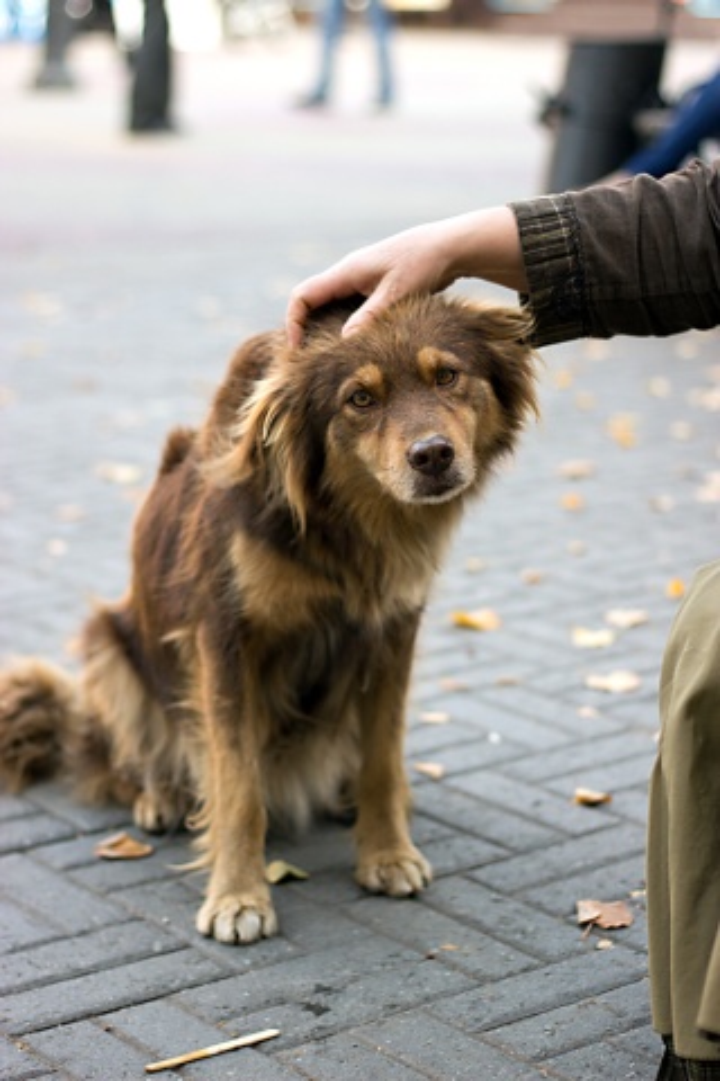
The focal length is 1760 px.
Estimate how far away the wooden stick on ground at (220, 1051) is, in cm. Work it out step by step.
Opposite edges: (144, 1070), (280, 1031)
Actual size ≈ 25.5 cm
Apparent size = √((280 − 144)² + (1070 − 1031)²) = 141 px
Depth = focal length × actual size / apparent size = 1760 × 25.5 / 141 = 318.3 cm
